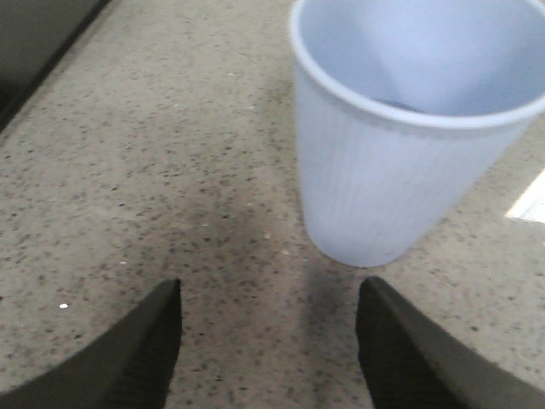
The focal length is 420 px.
Input: Compute the depth of the spot at pixel (456,227) in camera coordinates.
a) 358 millimeters b) 211 millimeters
Output: b)
Input: Compute the depth of the spot at pixel (89,354) in camera coordinates.
a) 49 millimeters b) 77 millimeters c) 186 millimeters d) 119 millimeters
Output: b)
Input: Compute the depth of the spot at pixel (31,173) in camera coordinates.
a) 105 millimeters b) 486 millimeters c) 49 millimeters d) 225 millimeters
Output: d)
Input: Compute the depth of the spot at pixel (241,212) in camera coordinates.
a) 127 millimeters b) 76 millimeters c) 213 millimeters d) 358 millimeters
Output: c)
